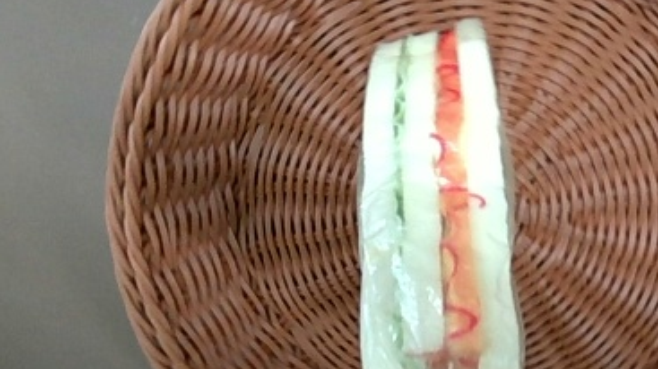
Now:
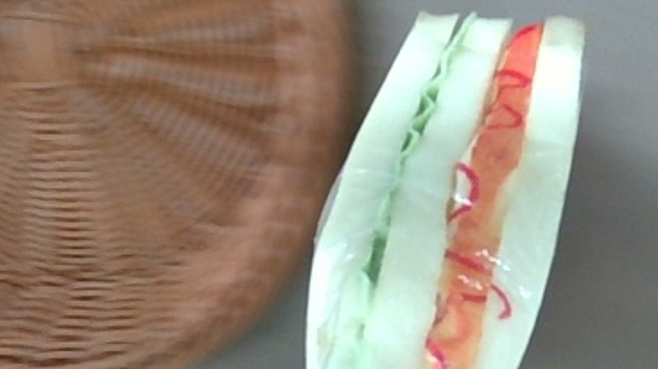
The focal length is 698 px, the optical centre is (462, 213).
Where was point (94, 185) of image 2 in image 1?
hidden
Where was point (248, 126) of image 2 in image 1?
[640, 331]
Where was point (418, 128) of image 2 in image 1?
moved
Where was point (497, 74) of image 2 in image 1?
moved
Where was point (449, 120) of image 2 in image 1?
moved
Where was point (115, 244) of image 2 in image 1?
out of view
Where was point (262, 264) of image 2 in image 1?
out of view
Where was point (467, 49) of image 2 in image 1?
moved
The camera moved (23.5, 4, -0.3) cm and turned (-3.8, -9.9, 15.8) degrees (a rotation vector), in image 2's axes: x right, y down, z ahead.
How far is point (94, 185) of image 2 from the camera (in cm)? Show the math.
Same point in image 1: hidden, so can't triangulate
Depth by eye: about 32.0 cm
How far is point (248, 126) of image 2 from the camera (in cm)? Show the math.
Same point in image 1: (640, 331)
Lens distortion: small
Corrected for the turn = (640, 331) rotated by (3.8, 9.9, -15.8) degrees = (794, 217)
Disparity in x = 794 - 248 = 546 px
Pixels from centre = 794 - 462 = 332 px
Depth = (focal length * move right - pixels from centre * move ahead) / disparity = (698 * 23.5 - 332 * (-0.3)) / 546 = (16403 - (-99.6)) / 546 = 16502.6 / 546 = 30.2 cm
